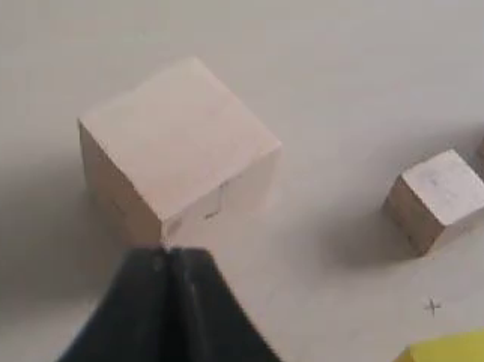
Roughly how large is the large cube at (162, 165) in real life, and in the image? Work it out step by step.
Real size ≈ 10.5 cm
Edge pixels: (100, 200), (253, 115)
Apparent size = sqrt((253 - 100)^2 + (200 - 115)^2) = 175 px
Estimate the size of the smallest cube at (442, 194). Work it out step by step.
Real size ≈ 5.2 cm
Edge pixels: (401, 227), (472, 171)
Apparent size = sqrt((472 - 401)^2 + (227 - 171)^2) = 90 px
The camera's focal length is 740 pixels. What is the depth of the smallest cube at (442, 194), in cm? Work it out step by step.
Depth = focal length * real size / apparent size = 740 * 5.2 / 90 = 42.8 cm
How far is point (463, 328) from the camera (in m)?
0.41
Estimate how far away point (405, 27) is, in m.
0.55
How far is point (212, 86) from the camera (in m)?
0.42
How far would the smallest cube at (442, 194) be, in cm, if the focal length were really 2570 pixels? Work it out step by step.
Depth = focal length * real size / apparent size = 2570 * 5.2 / 90 = 148.5 cm
